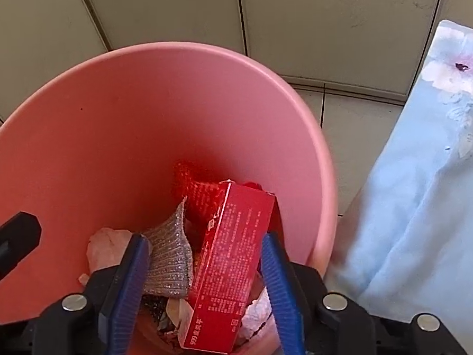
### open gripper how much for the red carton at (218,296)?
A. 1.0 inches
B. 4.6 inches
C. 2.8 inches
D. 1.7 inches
D.

